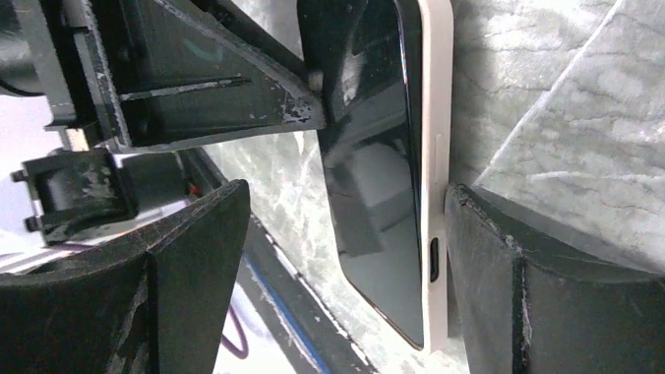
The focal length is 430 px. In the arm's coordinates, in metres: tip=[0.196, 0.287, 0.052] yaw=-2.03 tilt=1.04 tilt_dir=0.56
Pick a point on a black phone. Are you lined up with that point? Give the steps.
Black phone: at (365, 19)
Spot straight below the gripper: (380, 177)
Error right in the image: about -0.006 m
Error up in the image: about 0.056 m
Image right, in the arm's axes = (cos(yaw), sin(yaw)) = (cos(-2.03), sin(-2.03)) = (-0.443, -0.896)
Image up, in the arm's axes = (-sin(yaw), cos(yaw)) = (0.896, -0.443)
Move = error right * image right + error up * image up = -0.006 * (-0.443, -0.896) + 0.056 * (0.896, -0.443) = (0.053, -0.019) m
Goal = tip + move = (0.196, 0.287) + (0.053, -0.019) = (0.249, 0.268) m
Distance to move = sqrt(0.053^2 + (-0.019)^2) = 0.056 m
Lined up (within 0.02 m)? 0.056 >= 0.02, so no
